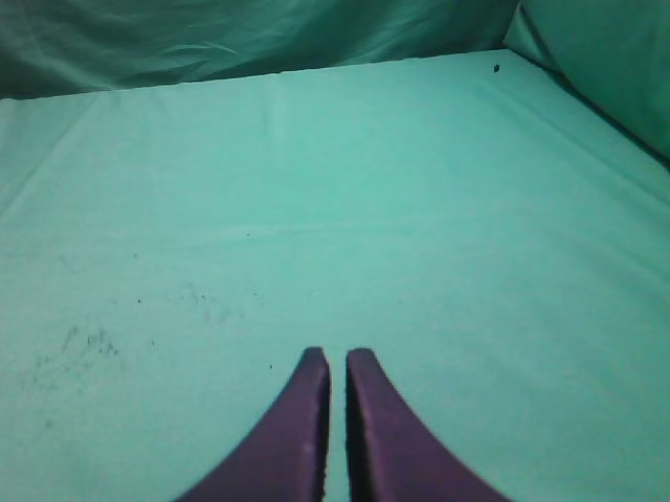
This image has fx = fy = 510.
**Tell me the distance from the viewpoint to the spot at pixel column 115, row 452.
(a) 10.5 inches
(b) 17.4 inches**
a

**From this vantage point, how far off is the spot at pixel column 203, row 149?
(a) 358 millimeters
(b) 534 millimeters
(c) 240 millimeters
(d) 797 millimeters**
b

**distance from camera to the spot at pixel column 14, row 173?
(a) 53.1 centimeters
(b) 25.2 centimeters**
a

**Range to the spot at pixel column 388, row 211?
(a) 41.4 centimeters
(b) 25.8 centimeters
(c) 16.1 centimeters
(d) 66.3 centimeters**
a

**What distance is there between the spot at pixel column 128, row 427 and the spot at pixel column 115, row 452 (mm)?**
14 millimeters

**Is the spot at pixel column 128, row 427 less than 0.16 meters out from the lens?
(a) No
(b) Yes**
a

